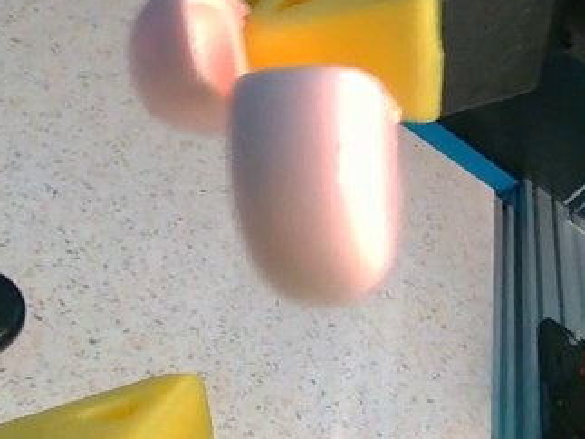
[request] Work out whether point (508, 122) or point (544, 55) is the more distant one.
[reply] Point (508, 122) is deeper.
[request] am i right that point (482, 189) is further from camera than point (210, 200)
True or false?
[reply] true
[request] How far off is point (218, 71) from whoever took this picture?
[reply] Roughly 0.103 meters.
